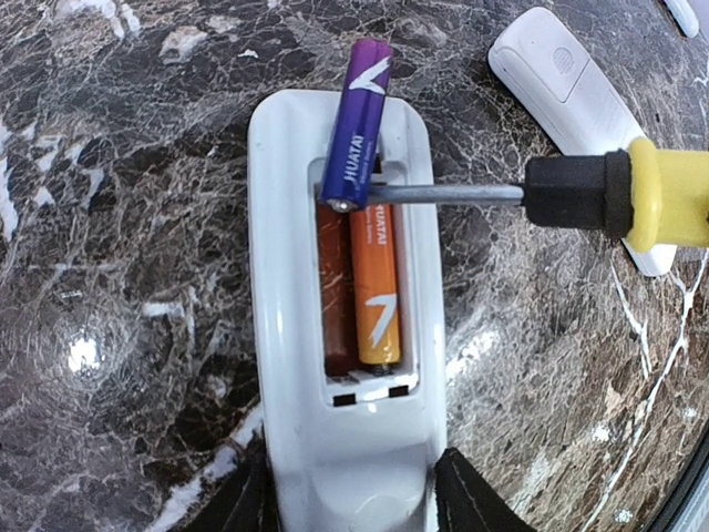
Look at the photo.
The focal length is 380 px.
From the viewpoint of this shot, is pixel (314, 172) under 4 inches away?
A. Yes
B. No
A. Yes
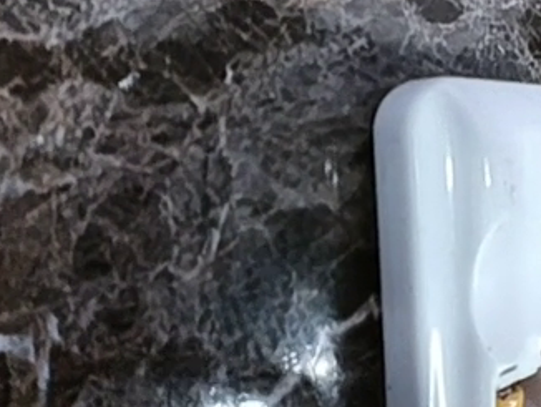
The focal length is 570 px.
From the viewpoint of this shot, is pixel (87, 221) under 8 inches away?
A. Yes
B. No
A. Yes
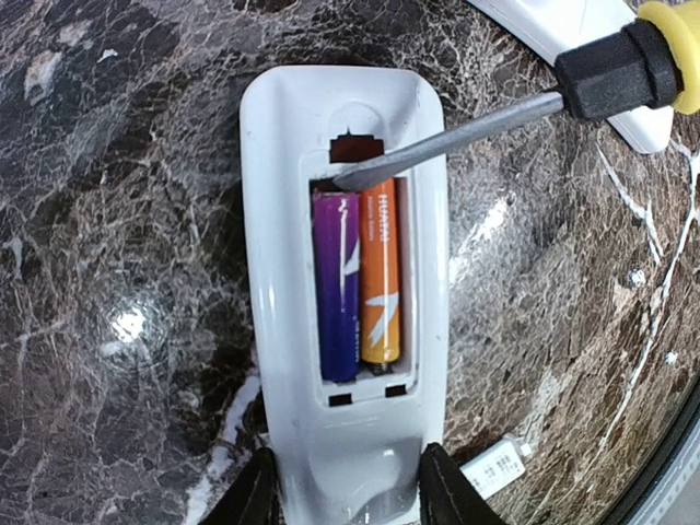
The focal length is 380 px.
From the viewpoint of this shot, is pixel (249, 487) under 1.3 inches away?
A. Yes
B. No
B. No
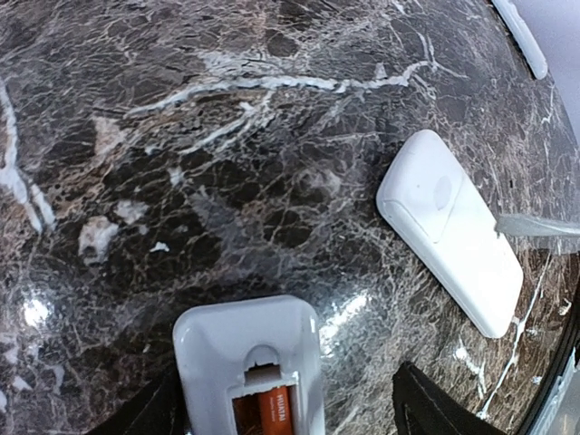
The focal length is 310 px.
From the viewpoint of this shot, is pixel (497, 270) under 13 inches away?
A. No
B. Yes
B. Yes
